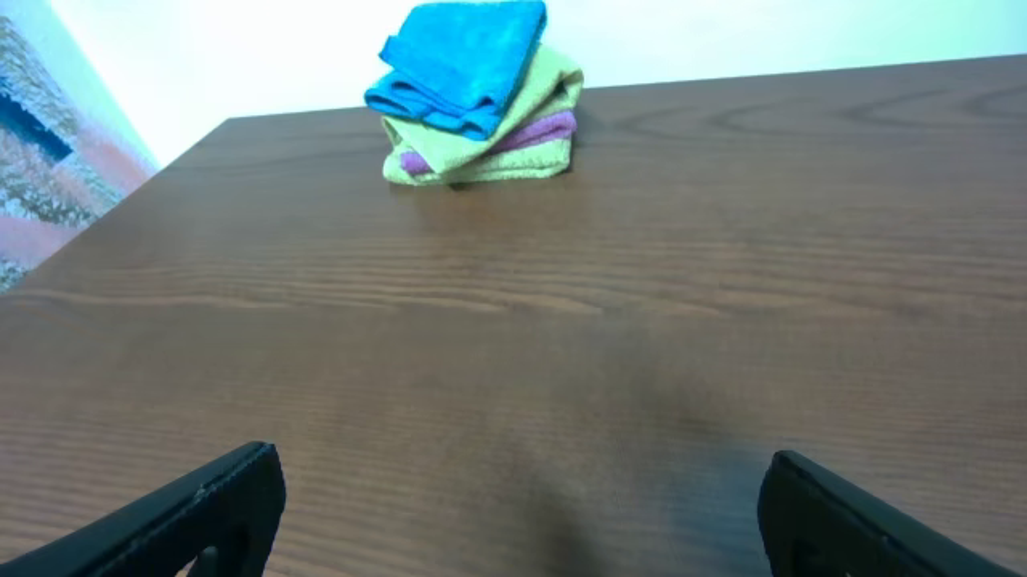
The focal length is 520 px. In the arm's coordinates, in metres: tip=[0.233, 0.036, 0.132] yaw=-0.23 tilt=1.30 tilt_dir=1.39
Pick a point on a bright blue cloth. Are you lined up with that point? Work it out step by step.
Bright blue cloth: pixel (458, 53)
Going straight down, the gripper lands: below the image
Gap right in the image ≈ -0.060 m
Gap up in the image ≈ 0.401 m
Image right, in the arm's axes = (cos(yaw), sin(yaw)) = (cos(-0.23), sin(-0.23)) = (0.974, -0.228)
Image up, in the arm's axes = (-sin(yaw), cos(yaw)) = (0.228, 0.974)
Move = gap right × image right + gap up × image up = -0.060 × (0.974, -0.228) + 0.401 × (0.228, 0.974) = (0.033, 0.404) m
Goal = tip + move = (0.233, 0.036) + (0.033, 0.404) = (0.266, 0.440) m
Length of the move = √(0.033² + 0.404²) = 0.405 m
Lined up (within 0.02 m)? 0.405 ≥ 0.02, so no
